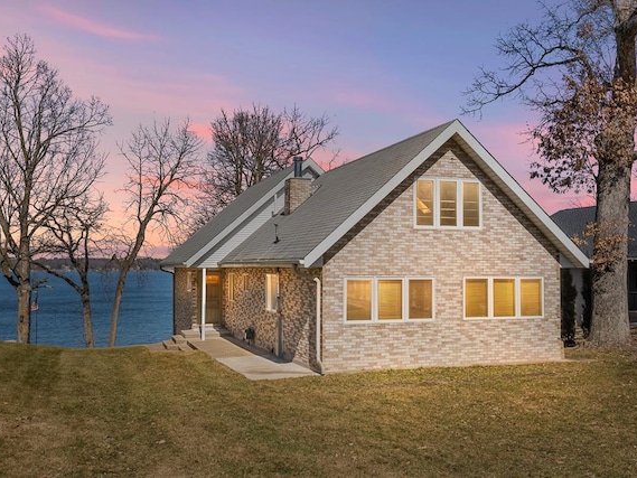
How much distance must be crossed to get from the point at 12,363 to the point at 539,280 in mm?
15123

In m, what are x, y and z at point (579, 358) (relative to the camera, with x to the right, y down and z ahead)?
(7.88, 3.62, 18.93)

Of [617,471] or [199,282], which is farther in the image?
[199,282]

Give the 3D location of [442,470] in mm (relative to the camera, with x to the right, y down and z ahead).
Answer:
(1682, 3136, 8512)

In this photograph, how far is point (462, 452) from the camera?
30.7 feet

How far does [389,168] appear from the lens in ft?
57.3

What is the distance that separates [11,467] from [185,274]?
18990 mm

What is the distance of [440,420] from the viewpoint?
1132 centimetres

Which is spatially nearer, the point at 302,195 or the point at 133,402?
the point at 133,402

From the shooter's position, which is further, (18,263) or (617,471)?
(18,263)

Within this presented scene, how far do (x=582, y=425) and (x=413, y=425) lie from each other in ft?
9.93

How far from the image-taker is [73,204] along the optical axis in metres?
30.2

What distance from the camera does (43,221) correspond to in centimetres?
2934

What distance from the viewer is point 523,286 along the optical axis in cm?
1809

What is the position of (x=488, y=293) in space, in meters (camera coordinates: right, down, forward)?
(4.79, 1.54, 17.69)

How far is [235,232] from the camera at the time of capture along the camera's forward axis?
24104mm

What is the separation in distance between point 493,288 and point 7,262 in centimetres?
2234

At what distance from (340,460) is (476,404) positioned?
183 inches

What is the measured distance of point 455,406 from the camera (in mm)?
12370

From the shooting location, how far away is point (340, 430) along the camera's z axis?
34.7 ft

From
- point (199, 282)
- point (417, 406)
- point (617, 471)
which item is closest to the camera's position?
point (617, 471)

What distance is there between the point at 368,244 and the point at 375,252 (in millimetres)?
280

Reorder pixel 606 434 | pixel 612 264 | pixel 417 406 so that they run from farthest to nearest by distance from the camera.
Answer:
pixel 612 264
pixel 417 406
pixel 606 434
